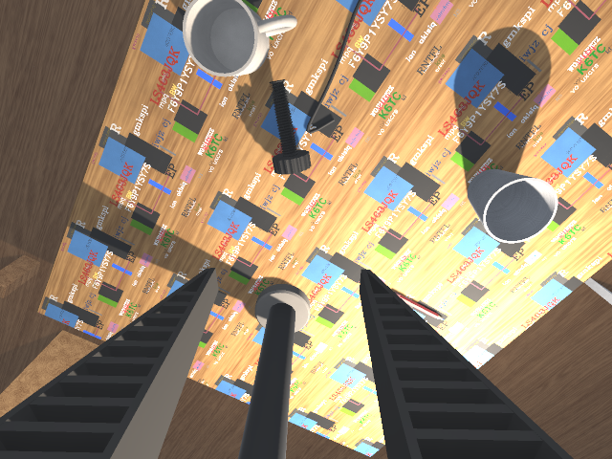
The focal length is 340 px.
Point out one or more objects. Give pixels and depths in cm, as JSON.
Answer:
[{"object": "mug", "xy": [229, 35], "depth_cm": 38.9}, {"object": "cup", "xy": [512, 205], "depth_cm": 45.0}, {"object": "pencil", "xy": [419, 307], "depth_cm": 54.3}, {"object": "bolt", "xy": [290, 154], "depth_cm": 41.8}]

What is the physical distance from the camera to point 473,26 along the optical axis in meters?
0.381

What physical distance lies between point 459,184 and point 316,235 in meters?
0.210

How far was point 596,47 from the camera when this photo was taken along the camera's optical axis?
1.267 feet

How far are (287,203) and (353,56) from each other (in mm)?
203

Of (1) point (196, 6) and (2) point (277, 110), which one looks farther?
(2) point (277, 110)

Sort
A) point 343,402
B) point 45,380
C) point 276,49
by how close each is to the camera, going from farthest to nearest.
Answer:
1. point 45,380
2. point 343,402
3. point 276,49

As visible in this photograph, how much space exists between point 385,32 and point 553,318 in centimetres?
187.6

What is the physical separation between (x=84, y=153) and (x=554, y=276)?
1.621 meters

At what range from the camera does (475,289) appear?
0.535m

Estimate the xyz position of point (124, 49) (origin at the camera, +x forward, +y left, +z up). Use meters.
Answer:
(1.229, 0.660, 0.657)

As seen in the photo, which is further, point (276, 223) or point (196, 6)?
point (276, 223)

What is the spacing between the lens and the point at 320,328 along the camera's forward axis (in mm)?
580

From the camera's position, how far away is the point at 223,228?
50.1 centimetres

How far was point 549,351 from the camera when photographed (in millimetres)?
1795

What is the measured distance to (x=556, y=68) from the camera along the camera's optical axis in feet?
1.302

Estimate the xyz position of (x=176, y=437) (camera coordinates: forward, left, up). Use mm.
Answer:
(2213, 850, -1364)

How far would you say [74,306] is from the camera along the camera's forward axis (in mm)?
575
